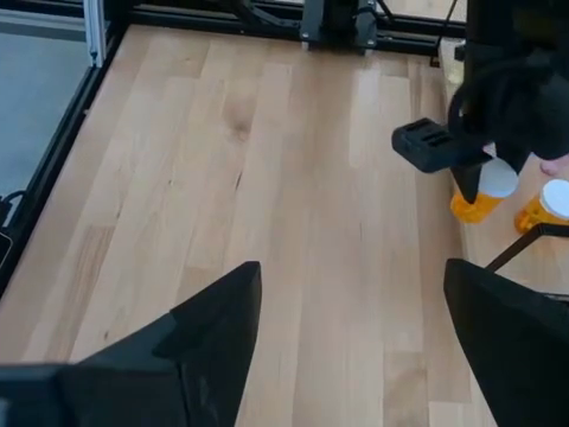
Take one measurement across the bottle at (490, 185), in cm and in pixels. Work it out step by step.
True span ≈ 7.5 cm
Endpoints: (459, 217), (510, 166)
Span in the image = √((510 - 459)² + (217 - 166)²) = 72 px
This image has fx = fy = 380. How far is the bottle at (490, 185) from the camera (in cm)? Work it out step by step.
Depth = focal length × true span / span in the image = 380 × 7.5 / 72 = 39.6 cm
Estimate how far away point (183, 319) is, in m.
0.070
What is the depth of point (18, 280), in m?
0.434
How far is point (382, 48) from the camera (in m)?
0.651
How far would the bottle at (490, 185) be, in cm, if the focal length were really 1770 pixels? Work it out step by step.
Depth = focal length × true span / span in the image = 1770 × 7.5 / 72 = 184.4 cm
